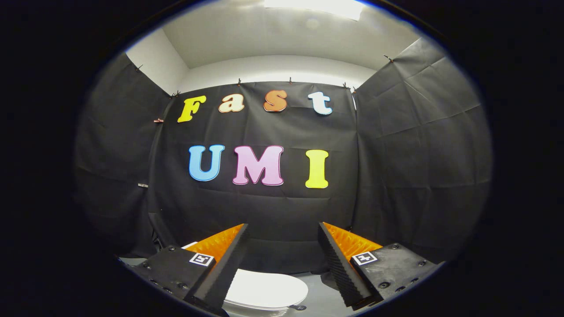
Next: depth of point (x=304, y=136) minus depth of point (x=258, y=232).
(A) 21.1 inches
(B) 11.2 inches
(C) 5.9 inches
C
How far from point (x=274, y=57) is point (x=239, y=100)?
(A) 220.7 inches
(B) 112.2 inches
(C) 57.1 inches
C
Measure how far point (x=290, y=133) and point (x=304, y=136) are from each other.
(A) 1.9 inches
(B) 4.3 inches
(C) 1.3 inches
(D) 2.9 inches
B
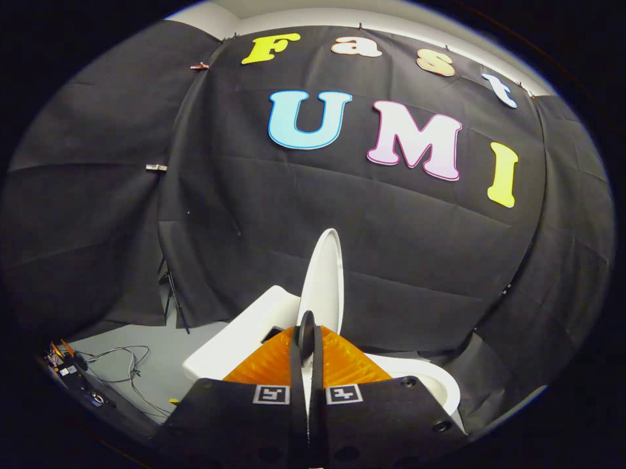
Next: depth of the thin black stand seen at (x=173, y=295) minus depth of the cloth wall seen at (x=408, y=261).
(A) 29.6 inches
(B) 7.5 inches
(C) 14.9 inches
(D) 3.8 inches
C
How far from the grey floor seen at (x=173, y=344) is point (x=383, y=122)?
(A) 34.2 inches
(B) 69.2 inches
B
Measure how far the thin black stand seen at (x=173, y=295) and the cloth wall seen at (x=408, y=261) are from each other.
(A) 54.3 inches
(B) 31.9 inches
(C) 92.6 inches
A
